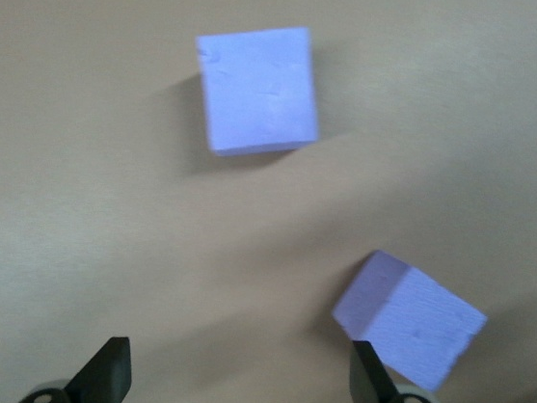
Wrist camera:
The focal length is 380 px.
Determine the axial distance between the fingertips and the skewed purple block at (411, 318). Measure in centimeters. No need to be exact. 6 cm ahead.
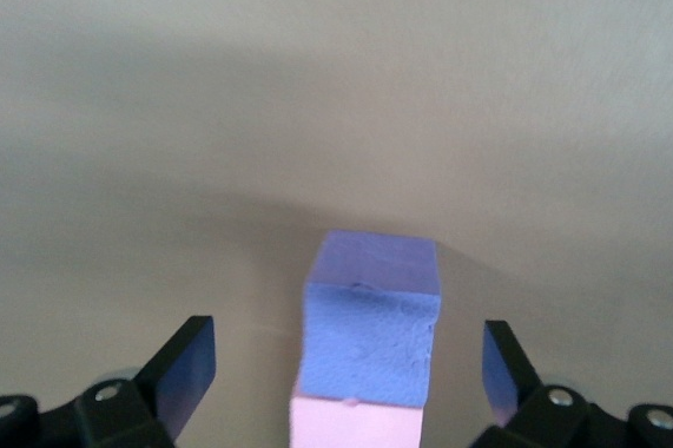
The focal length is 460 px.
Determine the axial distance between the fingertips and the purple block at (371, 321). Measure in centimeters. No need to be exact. 2 cm ahead.
